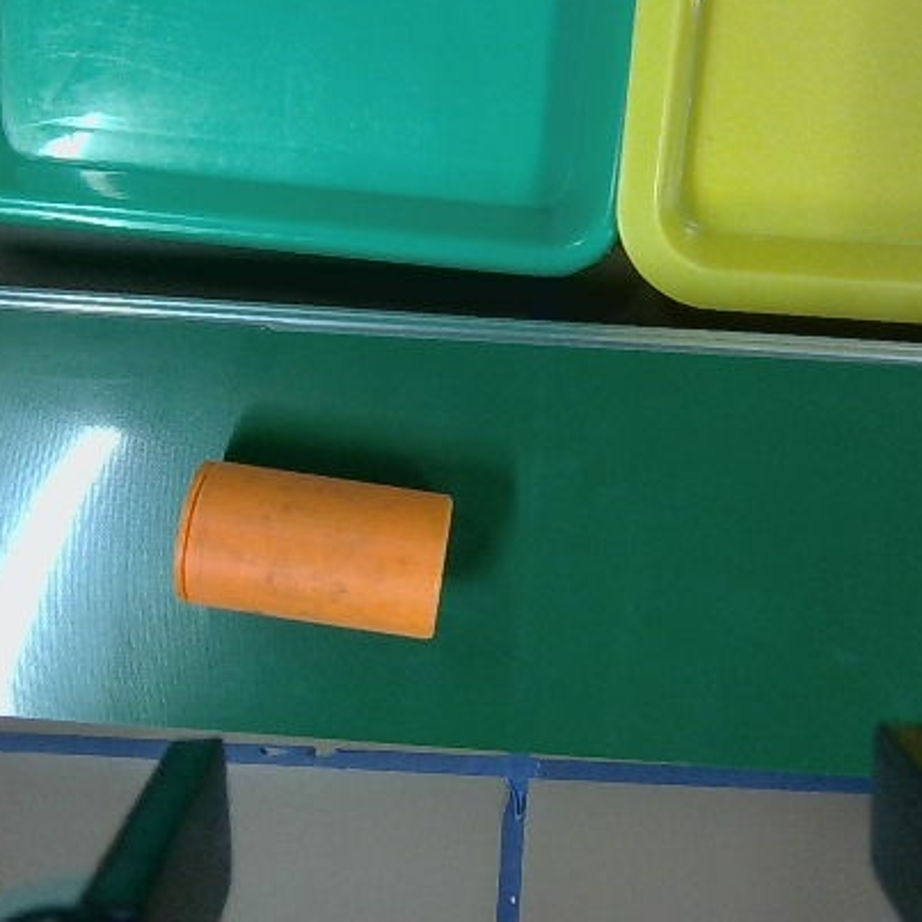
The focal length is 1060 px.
Query: Longest visible extent of the plain orange cylinder located at (293, 545)?
a: 0.16 metres b: 0.32 metres c: 0.08 metres d: 0.65 metres
Result: c: 0.08 metres
Query: Give your best guess for how wide the plain orange cylinder located at (293, 545) is.
a: 0.10 metres b: 0.04 metres c: 0.03 metres d: 0.06 metres
Result: b: 0.04 metres
Query: What's the camera's distance to the plain orange cylinder located at (293, 545)?
a: 0.32 metres b: 1.06 metres c: 0.58 metres
Result: a: 0.32 metres
Query: The green tray located at (280, 35) from the plain orange cylinder located at (293, 545), distance?
a: 0.13 metres b: 0.18 metres
Result: b: 0.18 metres
